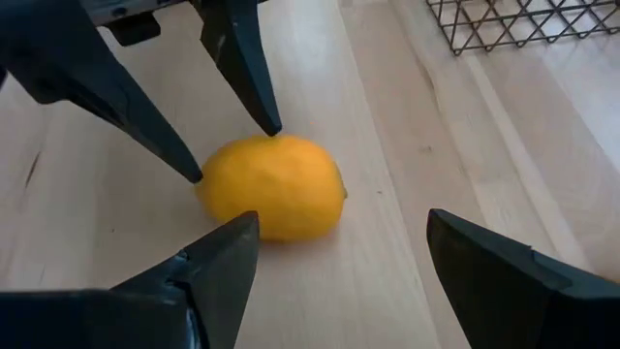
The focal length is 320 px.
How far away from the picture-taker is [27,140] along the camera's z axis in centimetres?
22.5

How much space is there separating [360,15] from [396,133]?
12.4 cm

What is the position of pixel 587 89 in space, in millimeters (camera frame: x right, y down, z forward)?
(203, -61, 228)

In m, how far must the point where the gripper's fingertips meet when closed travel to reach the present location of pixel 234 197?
0.07

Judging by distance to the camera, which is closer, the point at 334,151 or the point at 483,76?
the point at 334,151

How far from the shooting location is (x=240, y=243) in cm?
8.7

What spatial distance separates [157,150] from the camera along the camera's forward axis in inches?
5.11

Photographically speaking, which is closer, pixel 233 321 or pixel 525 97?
pixel 233 321

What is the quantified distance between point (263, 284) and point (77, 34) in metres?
0.14

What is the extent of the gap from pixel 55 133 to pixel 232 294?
22.8 cm

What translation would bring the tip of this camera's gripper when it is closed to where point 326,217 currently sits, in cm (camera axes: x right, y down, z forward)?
(-0.2, 0.4, 5.0)

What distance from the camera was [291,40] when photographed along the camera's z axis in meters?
0.26

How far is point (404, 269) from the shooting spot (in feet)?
0.57

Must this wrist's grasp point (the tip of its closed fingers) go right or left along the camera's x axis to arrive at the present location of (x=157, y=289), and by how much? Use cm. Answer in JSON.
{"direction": "left", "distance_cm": 3.9}

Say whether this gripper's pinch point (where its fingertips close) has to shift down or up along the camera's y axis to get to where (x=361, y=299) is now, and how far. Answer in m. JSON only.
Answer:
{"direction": "down", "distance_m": 0.049}

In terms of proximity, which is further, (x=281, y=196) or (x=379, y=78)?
(x=379, y=78)

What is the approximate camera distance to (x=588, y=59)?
0.24 m

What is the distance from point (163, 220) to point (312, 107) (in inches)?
4.95

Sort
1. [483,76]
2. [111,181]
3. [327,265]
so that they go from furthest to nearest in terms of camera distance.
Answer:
[483,76] → [111,181] → [327,265]

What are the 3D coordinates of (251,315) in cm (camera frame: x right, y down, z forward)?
(-3.1, 7.6, 16.7)

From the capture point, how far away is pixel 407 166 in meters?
0.20

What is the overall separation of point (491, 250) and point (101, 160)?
236mm

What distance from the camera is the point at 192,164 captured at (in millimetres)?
135

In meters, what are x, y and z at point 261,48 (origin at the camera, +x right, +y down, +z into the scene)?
(-0.023, -0.060, 0.152)

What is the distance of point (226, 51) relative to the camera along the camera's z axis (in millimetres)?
159

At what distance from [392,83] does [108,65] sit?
0.18 metres

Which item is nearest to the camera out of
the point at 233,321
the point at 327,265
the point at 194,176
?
the point at 233,321
